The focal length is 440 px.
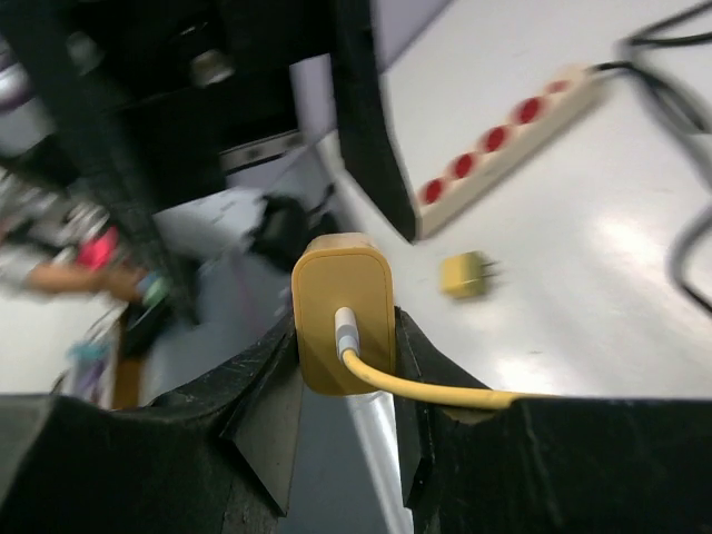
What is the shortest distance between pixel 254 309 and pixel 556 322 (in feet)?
1.649

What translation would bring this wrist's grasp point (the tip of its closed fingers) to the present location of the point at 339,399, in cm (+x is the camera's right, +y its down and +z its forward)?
(-2.5, 14.7, 38.6)

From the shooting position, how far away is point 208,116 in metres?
0.190

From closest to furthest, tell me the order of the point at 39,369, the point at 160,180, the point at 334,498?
the point at 160,180 → the point at 334,498 → the point at 39,369

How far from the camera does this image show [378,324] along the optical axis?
12.7cm

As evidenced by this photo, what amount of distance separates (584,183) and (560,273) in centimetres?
9.7

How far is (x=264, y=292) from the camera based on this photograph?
74.2cm

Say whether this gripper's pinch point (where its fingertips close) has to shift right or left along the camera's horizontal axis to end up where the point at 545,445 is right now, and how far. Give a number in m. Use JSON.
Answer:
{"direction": "right", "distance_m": 0.019}

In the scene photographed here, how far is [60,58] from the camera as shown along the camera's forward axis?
0.136 m

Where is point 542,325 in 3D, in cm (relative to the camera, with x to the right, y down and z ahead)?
(16.5, 5.6, 40.5)

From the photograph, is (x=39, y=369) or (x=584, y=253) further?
(x=39, y=369)

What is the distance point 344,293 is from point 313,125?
72.5 cm

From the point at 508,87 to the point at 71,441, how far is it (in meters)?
0.605

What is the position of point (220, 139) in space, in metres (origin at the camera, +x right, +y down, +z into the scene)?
(-0.066, -0.057, 0.198)

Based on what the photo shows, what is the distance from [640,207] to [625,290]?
0.080m

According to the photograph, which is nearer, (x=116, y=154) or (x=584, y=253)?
(x=116, y=154)

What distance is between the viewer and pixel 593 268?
39.4cm

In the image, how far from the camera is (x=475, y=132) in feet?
1.839

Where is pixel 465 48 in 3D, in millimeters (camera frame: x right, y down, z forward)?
(149, -321, 644)

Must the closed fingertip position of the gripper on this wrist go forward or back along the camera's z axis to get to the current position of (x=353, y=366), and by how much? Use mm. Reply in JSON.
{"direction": "back", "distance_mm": 48}

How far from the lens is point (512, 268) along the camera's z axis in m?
0.449

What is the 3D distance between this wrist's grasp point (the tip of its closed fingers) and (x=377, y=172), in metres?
0.066

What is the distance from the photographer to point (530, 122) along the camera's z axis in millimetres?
466

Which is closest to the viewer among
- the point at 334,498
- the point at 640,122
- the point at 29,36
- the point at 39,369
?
the point at 29,36

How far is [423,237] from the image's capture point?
54.8 centimetres

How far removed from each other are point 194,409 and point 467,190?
47.1 centimetres

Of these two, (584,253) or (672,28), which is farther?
(672,28)
